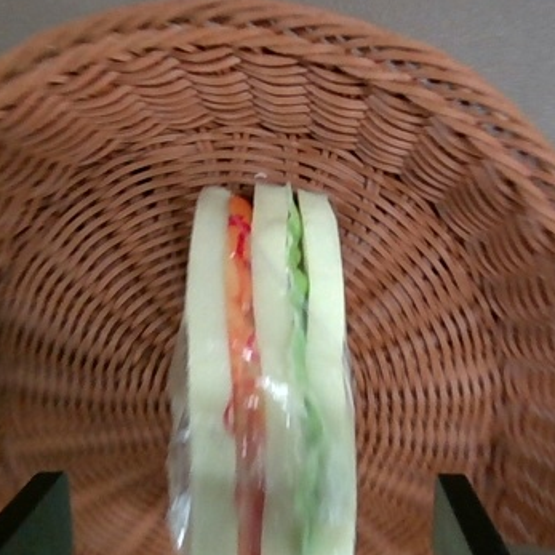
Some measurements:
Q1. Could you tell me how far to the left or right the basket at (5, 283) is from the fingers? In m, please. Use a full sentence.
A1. The left-right offset of the basket at (5, 283) with respect to the end effector is 0.110 m to the left.

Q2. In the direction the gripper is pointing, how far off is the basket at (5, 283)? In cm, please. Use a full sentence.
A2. Looking down the gripper's axis, the fingertips are behind the basket at (5, 283) by 10.0 cm.

